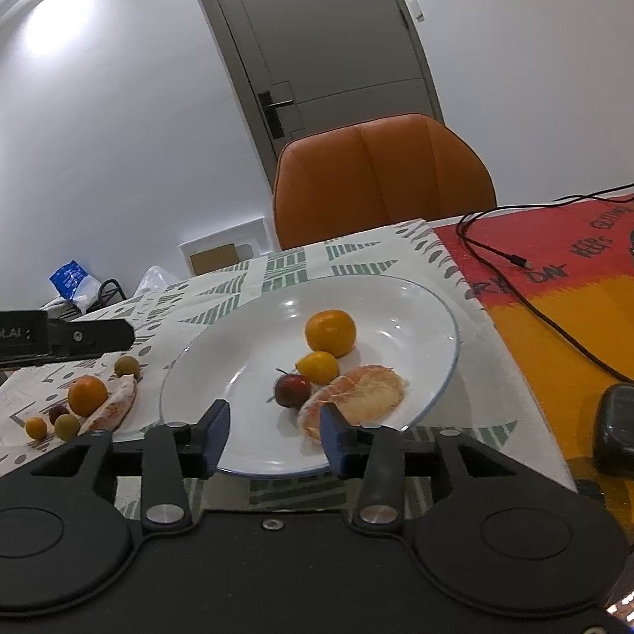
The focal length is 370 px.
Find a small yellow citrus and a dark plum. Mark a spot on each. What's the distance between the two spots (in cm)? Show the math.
Small yellow citrus: at (317, 367), depth ≈ 24.3 cm
Dark plum: at (290, 389), depth ≈ 23.3 cm
Offset in the image plane ≈ 2.3 cm
Depth offset = 24.3 - 23.3 = 1.0 cm
Distance = √(offset in the image plane² + depth offset²) = √(2.3² + 1.0²) = 2.5 cm
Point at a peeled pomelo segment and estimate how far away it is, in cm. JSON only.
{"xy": [365, 396], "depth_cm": 21.2}
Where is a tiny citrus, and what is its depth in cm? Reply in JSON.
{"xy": [36, 428], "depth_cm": 31.0}
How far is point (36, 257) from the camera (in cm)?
192.9
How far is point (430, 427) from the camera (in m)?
0.20
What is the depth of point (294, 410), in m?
0.24
